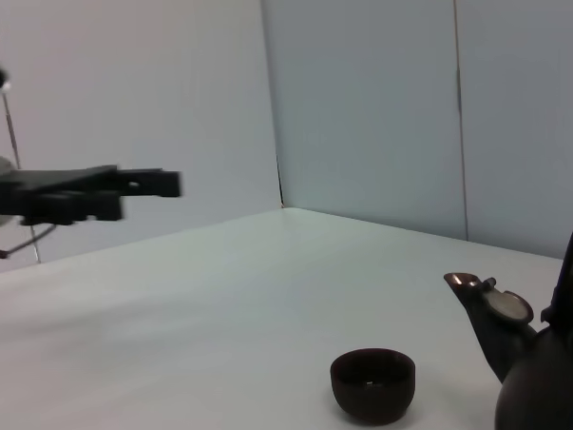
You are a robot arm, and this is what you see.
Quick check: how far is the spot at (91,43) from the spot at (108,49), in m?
Approximately 0.024 metres.
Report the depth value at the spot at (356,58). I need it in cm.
Approximately 78.4 centimetres.
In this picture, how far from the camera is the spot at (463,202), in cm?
Approximately 68.9 centimetres.
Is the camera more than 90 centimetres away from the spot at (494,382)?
No.
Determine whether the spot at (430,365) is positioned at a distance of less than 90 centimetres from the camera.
Yes.
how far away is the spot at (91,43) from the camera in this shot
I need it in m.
Approximately 0.803 metres.
